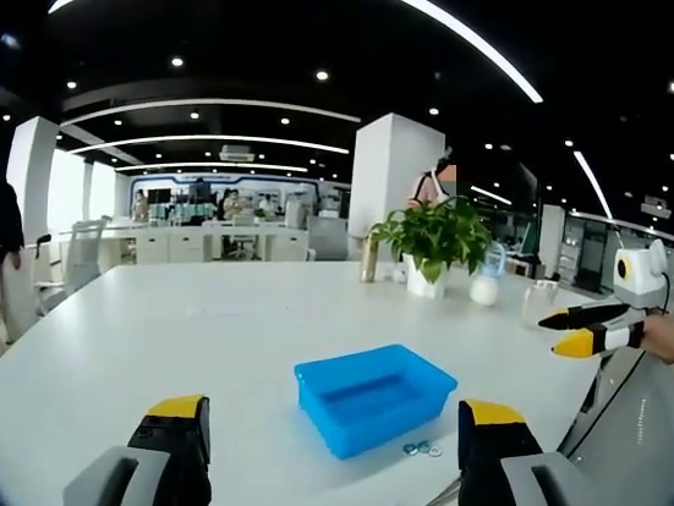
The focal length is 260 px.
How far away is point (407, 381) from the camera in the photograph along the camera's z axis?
0.33 m

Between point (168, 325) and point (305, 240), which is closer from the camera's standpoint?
point (168, 325)

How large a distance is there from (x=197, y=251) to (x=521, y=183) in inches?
117.25

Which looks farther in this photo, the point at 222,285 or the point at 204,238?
the point at 204,238

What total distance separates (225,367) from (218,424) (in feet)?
0.41

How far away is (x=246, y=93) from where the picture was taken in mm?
2781

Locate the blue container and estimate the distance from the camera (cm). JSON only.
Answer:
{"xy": [346, 428], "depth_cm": 19.0}

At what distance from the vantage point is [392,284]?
930 millimetres

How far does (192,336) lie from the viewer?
41.5 cm

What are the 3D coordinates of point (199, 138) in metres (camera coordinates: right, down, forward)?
(-2.538, -2.200, 4.017)

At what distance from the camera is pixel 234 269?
954mm

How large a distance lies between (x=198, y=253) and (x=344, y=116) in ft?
8.89

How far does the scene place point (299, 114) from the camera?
11.580 feet

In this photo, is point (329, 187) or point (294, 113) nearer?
point (294, 113)

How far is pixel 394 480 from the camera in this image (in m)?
0.17

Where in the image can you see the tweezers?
(432, 504)

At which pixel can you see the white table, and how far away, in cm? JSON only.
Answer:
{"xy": [176, 339], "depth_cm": 39.4}

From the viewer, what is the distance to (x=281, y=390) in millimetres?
310

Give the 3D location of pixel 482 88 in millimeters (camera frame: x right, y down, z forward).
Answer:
(1561, -1835, 2064)

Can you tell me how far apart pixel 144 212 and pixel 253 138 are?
7.995ft
